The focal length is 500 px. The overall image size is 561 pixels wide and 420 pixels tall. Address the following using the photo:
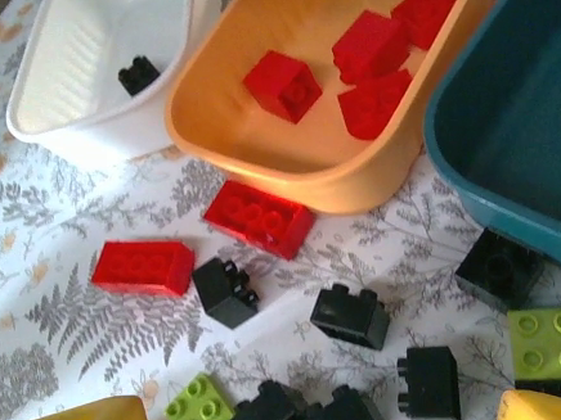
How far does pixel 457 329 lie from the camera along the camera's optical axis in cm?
25.0

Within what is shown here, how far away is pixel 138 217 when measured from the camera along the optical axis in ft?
1.269

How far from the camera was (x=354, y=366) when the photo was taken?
263 mm

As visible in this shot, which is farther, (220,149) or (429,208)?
(220,149)

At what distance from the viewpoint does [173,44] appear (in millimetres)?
476

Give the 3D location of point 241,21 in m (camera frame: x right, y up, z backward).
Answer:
(-0.027, 0.133, -0.360)

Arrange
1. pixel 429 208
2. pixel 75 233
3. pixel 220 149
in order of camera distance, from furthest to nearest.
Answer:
pixel 75 233 > pixel 220 149 > pixel 429 208

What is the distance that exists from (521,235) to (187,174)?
25.0cm

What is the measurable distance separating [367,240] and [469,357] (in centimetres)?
8.9

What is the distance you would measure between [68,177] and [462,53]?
13.37 inches

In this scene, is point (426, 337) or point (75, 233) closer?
point (426, 337)

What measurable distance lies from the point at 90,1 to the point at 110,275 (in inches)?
12.55

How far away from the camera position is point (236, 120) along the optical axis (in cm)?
37.5

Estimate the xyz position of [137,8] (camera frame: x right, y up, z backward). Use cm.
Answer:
(-14.6, 20.7, -53.1)

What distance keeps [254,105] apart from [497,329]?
0.766ft

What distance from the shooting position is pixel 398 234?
290mm

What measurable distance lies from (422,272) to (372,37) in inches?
6.19

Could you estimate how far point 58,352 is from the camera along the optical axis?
1.162ft

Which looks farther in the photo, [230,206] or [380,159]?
[230,206]

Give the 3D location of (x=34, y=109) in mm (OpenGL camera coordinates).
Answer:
(-200, 82, -426)

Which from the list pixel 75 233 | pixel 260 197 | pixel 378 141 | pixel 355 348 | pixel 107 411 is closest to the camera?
pixel 107 411

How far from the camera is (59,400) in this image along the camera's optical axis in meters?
0.334

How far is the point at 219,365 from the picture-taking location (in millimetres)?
297
